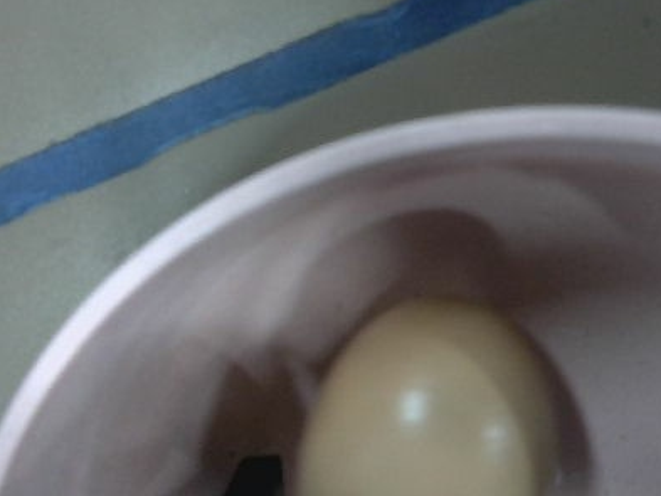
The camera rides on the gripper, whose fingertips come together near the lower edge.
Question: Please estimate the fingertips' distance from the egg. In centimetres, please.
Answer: 2.5 centimetres

